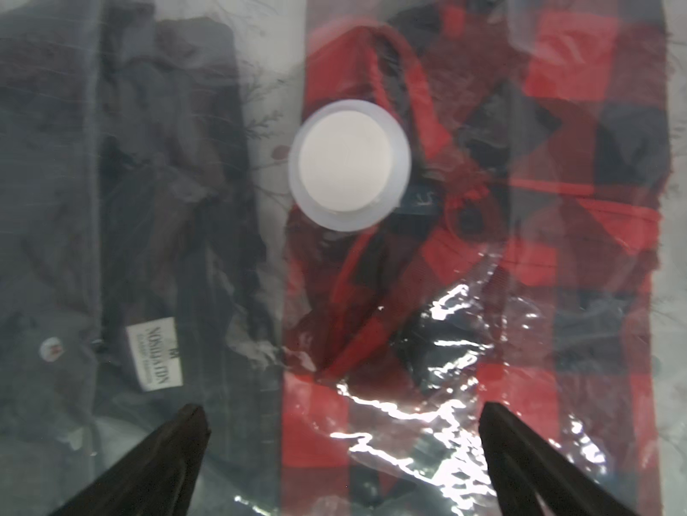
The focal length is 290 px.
Please compare point (41, 71) and point (440, 130) and say which is nearer to the camera. Use a full sentence.
Answer: Checking point (41, 71) against point (440, 130), the one with less depth is point (440, 130).
How far are point (440, 130) and point (41, 71) from each other, in cm? Use a full sentence.
Answer: The segment joining point (440, 130) and point (41, 71) has a length of 22.5 cm.
Which is closer to the camera if you compare point (110, 67) and point (508, 354)? Use a full sentence.
Answer: Between point (110, 67) and point (508, 354), the one closer to the camera is point (508, 354).
i need the depth for point (127, 283)
[cm] Use a full sentence.
Answer: Point (127, 283) has a depth from the camera of 15.9 cm.
Ranking point (265, 444) and point (375, 195) by distance from the camera, which comes out farther? Use a full sentence.
Answer: Out of point (265, 444) and point (375, 195), the one further from the camera is point (265, 444).
